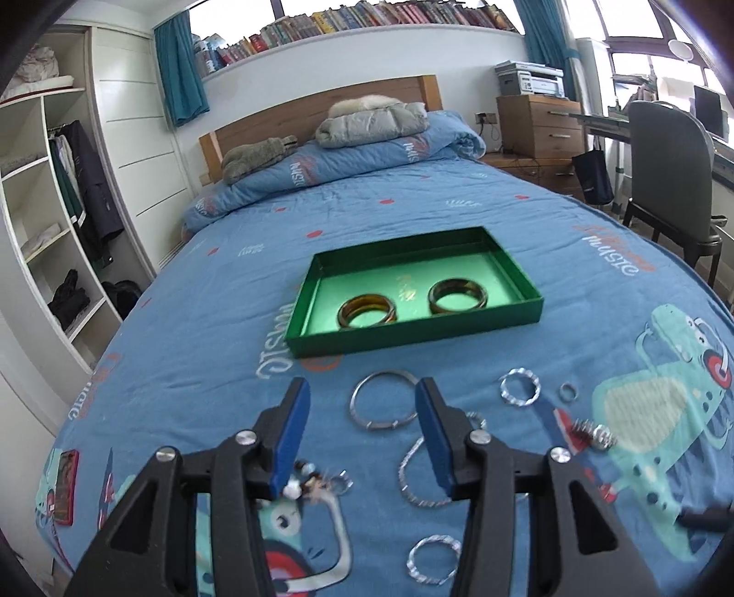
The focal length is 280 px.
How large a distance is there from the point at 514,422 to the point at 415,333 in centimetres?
14.0

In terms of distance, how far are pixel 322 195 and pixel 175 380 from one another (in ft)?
2.86

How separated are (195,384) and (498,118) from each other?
2225 mm

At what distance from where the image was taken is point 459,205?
0.66 m

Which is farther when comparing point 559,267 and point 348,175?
point 348,175

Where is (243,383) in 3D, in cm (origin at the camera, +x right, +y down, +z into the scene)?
(-14.7, 9.0, 31.6)

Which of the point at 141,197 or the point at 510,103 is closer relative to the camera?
the point at 141,197

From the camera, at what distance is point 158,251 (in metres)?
1.23

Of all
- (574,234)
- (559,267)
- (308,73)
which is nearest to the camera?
(559,267)

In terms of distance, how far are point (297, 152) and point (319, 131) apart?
0.531 feet

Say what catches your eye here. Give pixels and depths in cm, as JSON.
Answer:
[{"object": "bedspread", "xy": [192, 330], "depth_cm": 44.7}]

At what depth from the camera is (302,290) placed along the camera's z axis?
394mm

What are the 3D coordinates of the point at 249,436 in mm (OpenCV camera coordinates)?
(-33, 36, 70)

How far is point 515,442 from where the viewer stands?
0.633 ft

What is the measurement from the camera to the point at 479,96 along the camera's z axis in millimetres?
1407

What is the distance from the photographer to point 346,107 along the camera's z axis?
117.9 centimetres

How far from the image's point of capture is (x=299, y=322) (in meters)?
0.36

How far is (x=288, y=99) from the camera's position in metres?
1.37
